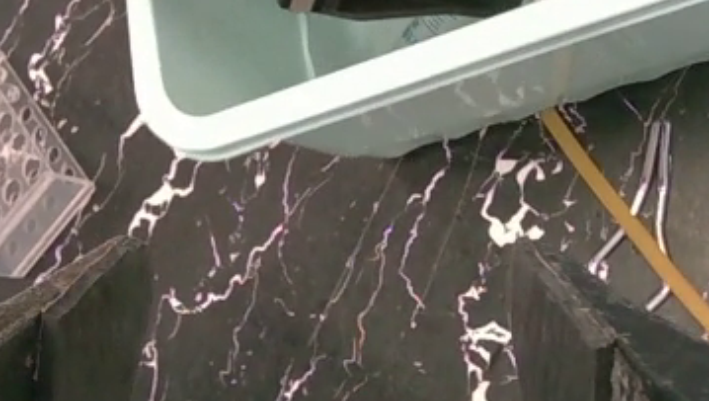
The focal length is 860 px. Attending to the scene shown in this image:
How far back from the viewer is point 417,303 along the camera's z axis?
398 millimetres

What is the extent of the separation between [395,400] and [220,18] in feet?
0.616

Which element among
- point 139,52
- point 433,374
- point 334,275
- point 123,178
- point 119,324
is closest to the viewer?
point 119,324

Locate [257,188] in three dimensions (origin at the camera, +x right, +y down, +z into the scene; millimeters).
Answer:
(-50, -7, 447)

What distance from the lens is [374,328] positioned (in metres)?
0.406

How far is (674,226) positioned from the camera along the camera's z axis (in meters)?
0.351

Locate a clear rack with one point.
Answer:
[0, 151]

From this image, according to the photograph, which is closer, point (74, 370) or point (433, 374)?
point (74, 370)

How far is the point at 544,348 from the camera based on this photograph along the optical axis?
0.122 meters

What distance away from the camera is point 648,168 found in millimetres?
355

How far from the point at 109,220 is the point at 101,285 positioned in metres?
0.380

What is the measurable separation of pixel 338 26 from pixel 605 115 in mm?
134

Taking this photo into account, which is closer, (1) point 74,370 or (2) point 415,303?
(1) point 74,370

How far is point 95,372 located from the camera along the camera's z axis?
0.400ft

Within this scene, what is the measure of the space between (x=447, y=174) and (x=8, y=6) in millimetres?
333

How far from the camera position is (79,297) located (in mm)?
115

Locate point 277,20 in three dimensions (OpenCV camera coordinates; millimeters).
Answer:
(-34, -79, 375)

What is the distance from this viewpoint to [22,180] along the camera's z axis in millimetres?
512
